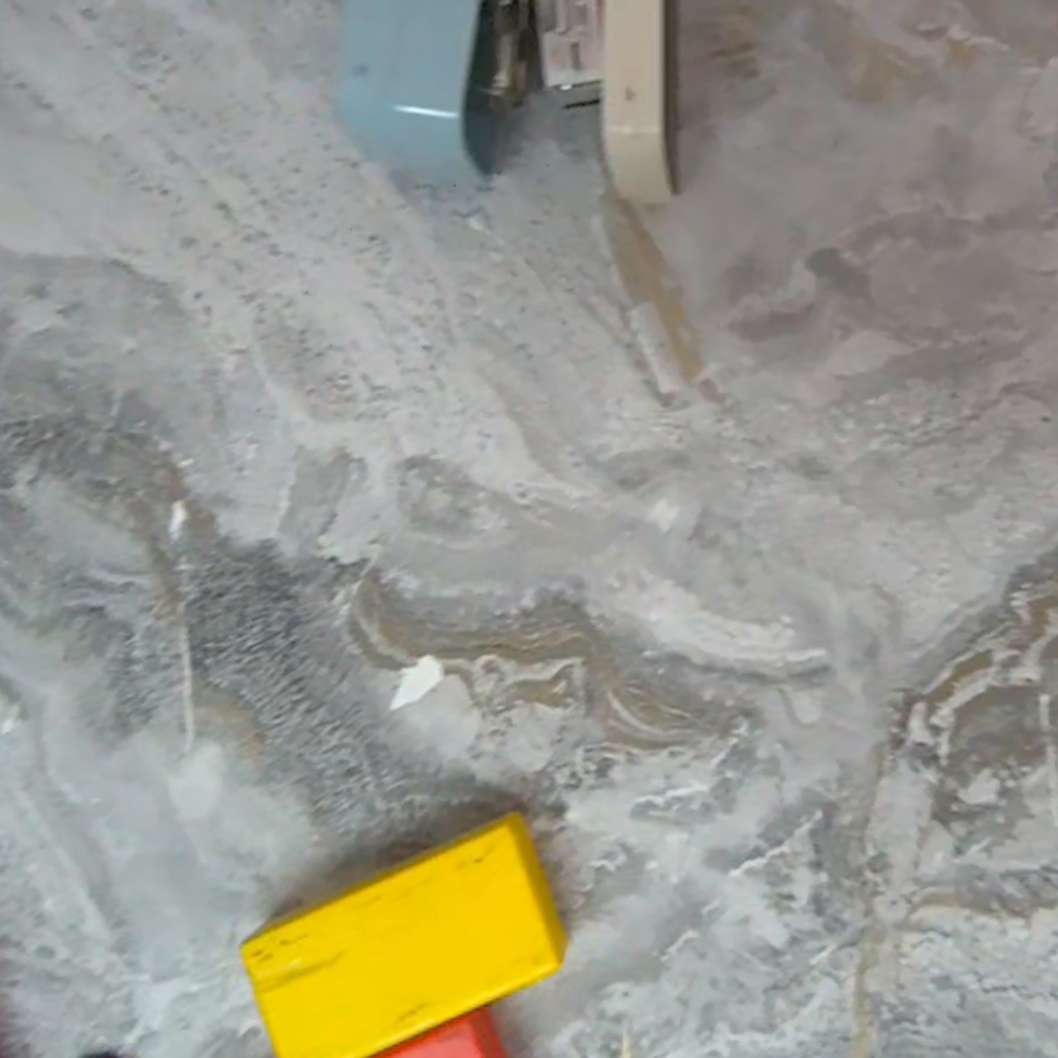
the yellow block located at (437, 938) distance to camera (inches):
8.6
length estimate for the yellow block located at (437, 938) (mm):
60
